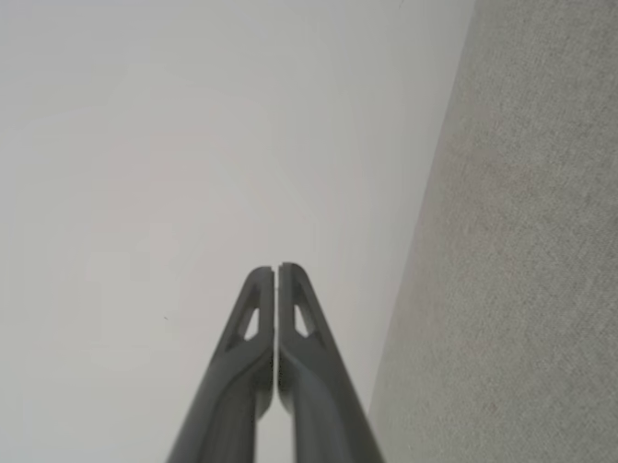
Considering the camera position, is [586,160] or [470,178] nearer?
[586,160]

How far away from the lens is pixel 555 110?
227 mm

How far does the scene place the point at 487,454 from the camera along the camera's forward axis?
0.935ft

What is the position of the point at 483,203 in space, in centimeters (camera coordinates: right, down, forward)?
(11.0, -1.8, 30.1)

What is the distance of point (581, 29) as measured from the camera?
8.24 inches

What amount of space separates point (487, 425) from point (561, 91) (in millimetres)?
192

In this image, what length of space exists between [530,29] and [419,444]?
12.85 inches

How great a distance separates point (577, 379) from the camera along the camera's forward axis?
0.688 ft

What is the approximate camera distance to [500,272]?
0.273m

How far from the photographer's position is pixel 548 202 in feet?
0.757

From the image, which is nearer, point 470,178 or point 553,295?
point 553,295

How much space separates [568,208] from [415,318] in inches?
8.85

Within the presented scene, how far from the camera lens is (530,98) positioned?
249 mm

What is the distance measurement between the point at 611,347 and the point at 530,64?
0.149 metres

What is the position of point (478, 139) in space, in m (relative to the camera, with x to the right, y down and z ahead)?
(0.113, -0.062, 0.312)

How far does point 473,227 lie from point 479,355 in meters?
0.080

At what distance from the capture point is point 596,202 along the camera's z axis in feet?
0.651

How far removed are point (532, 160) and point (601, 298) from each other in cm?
8.1

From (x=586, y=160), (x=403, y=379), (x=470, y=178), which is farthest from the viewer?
(x=403, y=379)

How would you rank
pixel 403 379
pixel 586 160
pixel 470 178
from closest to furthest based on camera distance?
1. pixel 586 160
2. pixel 470 178
3. pixel 403 379

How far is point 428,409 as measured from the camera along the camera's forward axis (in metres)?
0.385

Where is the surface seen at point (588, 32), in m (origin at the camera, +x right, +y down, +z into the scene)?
(0.124, -0.088, 0.204)
